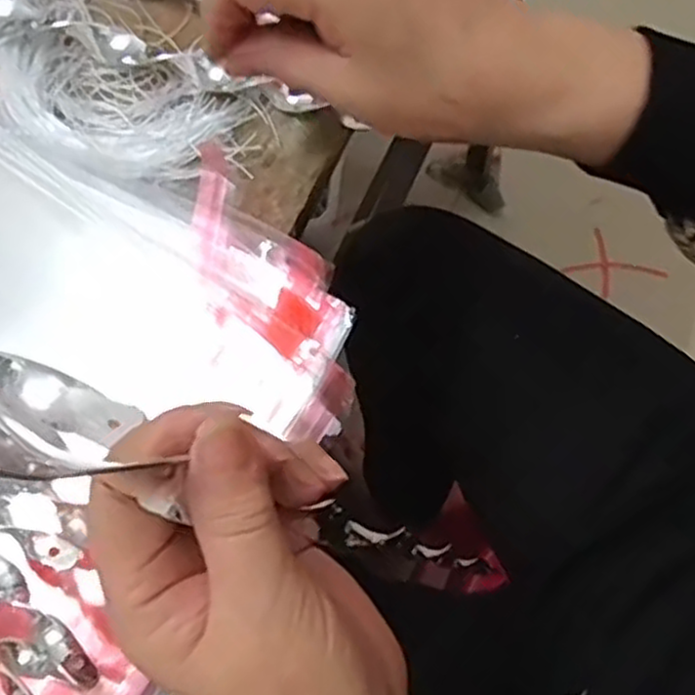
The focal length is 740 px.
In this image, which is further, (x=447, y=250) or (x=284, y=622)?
(x=447, y=250)

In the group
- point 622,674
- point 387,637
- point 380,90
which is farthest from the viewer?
point 622,674

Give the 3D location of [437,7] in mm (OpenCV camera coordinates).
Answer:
(31, -114, 250)

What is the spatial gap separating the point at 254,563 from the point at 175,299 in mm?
151

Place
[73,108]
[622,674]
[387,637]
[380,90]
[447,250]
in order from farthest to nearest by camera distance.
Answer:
[447,250]
[73,108]
[622,674]
[380,90]
[387,637]

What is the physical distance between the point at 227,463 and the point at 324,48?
15.5 centimetres

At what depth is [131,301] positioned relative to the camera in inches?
12.53

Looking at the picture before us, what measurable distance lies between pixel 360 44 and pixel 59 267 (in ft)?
0.533

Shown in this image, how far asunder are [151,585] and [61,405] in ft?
0.414

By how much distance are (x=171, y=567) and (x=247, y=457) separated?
0.124 feet

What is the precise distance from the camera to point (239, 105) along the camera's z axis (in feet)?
1.173

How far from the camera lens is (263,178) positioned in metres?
0.348

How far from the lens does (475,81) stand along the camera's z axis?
256 millimetres

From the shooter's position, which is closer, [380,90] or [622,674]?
[380,90]

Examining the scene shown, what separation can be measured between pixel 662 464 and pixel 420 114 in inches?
10.17

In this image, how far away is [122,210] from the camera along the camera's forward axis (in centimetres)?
33.5

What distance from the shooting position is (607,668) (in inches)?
12.42

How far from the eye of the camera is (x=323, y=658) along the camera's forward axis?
7.77 inches

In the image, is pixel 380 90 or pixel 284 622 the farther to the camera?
pixel 380 90

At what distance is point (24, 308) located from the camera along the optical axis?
32.0 centimetres

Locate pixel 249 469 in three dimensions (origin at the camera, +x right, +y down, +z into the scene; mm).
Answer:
(-26, 33, 201)

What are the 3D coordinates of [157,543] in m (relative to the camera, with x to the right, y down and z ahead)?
(-0.052, 0.054, 0.205)

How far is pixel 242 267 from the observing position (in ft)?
1.042
